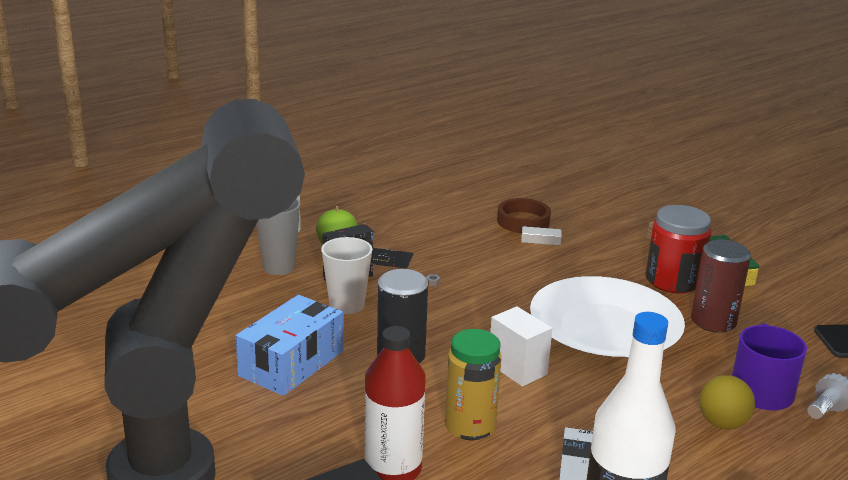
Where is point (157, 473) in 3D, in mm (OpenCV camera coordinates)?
(-290, 254, 1099)

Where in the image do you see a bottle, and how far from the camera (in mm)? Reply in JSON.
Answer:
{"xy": [394, 409], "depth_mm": 1102}

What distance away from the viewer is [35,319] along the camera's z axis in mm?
996

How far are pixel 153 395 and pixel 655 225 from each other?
0.835 metres

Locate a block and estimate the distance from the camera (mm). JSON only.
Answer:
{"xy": [522, 345], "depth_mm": 1306}

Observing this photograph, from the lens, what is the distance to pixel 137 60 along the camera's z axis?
2.504m

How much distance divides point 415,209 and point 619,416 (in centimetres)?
90.9

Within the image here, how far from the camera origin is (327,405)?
4.197 feet

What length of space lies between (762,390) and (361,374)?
1.701 ft

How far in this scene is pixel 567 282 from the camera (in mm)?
1535

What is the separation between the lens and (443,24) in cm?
289.2

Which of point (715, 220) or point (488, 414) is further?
point (715, 220)

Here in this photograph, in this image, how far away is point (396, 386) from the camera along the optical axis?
1.093m

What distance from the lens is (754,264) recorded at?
5.171ft

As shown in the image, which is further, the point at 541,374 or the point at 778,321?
the point at 778,321

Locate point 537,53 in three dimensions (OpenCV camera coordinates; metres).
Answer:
(0.300, -0.493, 2.669)

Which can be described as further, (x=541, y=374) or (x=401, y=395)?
(x=541, y=374)

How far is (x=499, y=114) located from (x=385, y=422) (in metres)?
1.250

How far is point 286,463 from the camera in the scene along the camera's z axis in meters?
1.178
